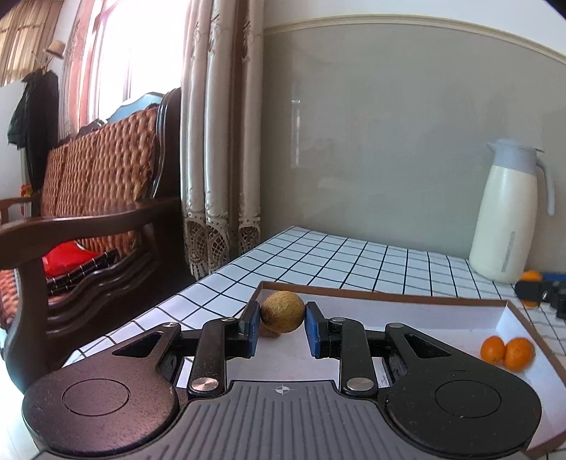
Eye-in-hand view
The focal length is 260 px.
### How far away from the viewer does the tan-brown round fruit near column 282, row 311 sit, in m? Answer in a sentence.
The camera sees the tan-brown round fruit near column 282, row 311 at a depth of 0.14 m.

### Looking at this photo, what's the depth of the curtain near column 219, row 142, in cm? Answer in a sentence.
From where the picture was taken, the curtain near column 219, row 142 is about 55 cm away.

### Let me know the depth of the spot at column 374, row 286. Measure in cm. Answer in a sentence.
Measured from the camera, the spot at column 374, row 286 is 39 cm away.

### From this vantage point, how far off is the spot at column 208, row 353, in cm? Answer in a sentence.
The z-distance from the camera to the spot at column 208, row 353 is 8 cm.

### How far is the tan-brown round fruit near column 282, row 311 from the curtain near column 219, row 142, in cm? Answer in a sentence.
A straight line from the tan-brown round fruit near column 282, row 311 to the curtain near column 219, row 142 would be 51 cm long.

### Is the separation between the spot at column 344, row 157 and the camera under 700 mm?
yep

